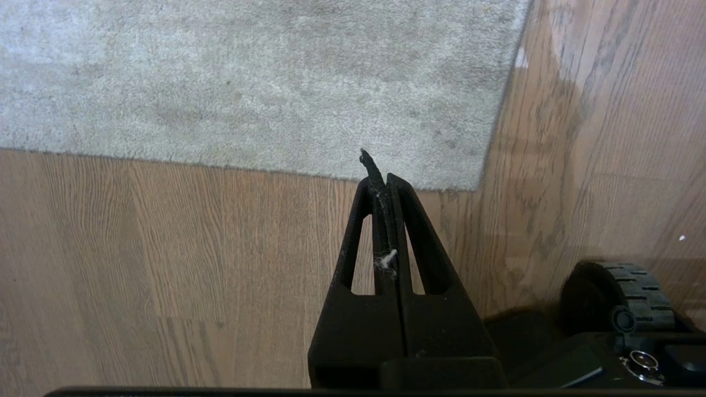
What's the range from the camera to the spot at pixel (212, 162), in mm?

About 484 mm

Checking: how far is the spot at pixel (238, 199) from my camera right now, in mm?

About 515 mm

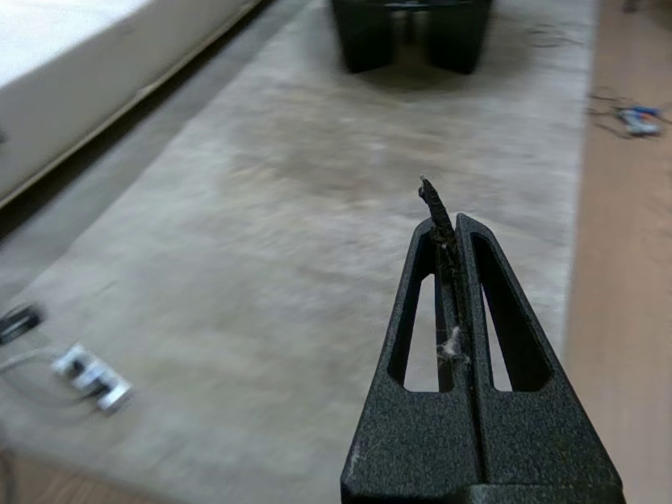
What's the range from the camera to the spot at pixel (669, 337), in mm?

About 1242 mm

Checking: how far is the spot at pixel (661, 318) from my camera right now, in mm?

About 1282 mm

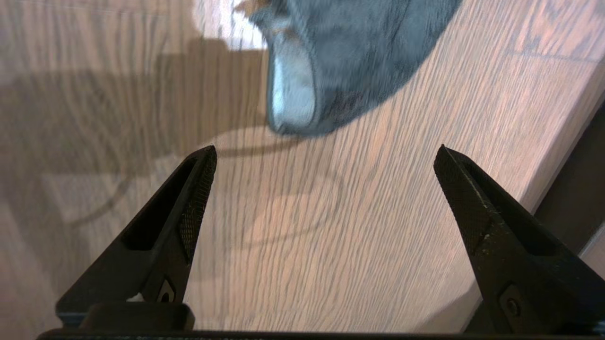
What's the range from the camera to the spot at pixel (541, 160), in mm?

About 313 mm

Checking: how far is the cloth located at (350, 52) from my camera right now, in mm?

About 222 mm

